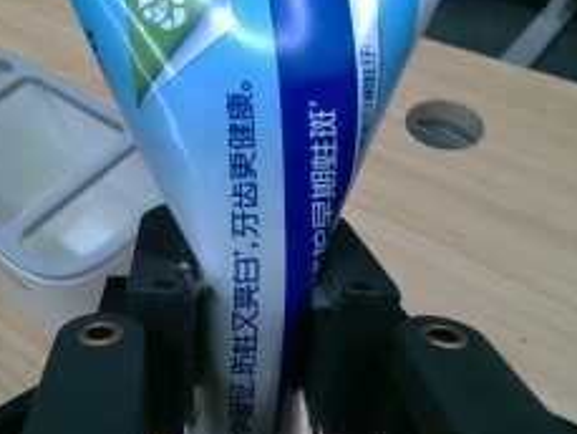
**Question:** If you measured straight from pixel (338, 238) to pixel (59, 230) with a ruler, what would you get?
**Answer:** About 13.1 cm.

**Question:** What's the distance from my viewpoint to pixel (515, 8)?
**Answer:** About 166.2 cm.

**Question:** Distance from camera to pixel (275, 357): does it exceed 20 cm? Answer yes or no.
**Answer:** No.

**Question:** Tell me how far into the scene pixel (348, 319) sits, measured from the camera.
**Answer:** About 8.0 cm.

